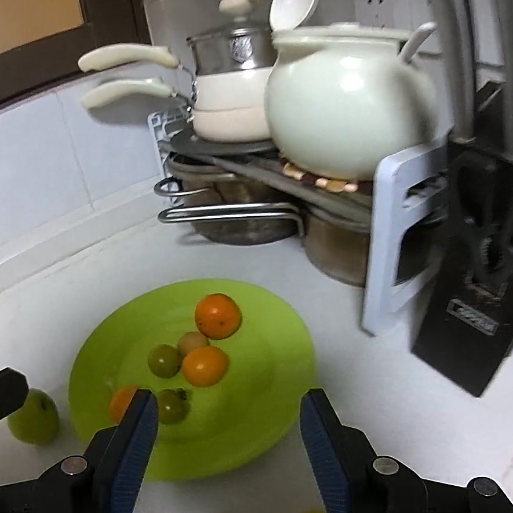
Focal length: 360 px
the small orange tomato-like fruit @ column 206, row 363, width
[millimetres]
37 millimetres.

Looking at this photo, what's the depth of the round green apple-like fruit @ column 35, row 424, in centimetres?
25.1 centimetres.

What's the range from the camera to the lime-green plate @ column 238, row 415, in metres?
0.267 metres.

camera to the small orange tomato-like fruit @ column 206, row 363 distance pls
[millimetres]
282 millimetres.

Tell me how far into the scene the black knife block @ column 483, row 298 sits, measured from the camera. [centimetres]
21.0 centimetres.

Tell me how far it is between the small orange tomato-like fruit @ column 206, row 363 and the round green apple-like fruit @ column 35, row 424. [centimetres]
15.3 centimetres.

